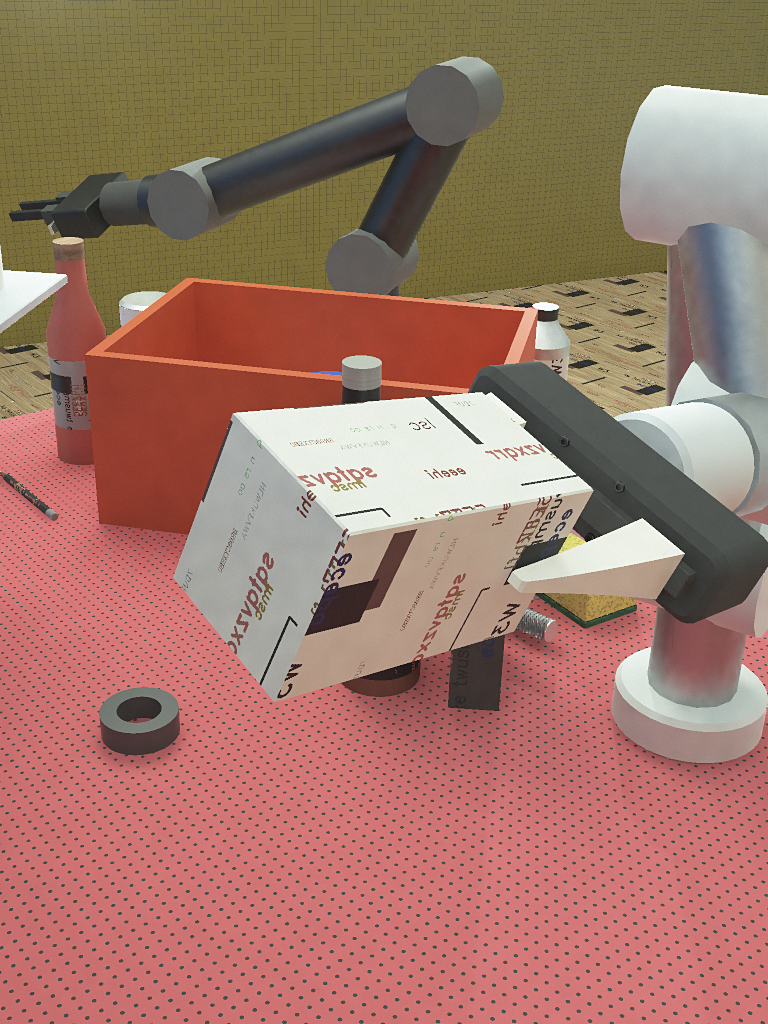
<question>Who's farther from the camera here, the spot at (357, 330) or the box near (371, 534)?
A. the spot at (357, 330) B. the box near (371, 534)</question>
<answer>A</answer>
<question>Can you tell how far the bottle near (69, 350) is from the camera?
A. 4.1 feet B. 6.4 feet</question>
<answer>A</answer>
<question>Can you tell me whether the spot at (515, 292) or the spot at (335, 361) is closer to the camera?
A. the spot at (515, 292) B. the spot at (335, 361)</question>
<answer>B</answer>
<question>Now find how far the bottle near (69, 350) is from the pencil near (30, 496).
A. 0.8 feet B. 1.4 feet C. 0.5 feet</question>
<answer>C</answer>
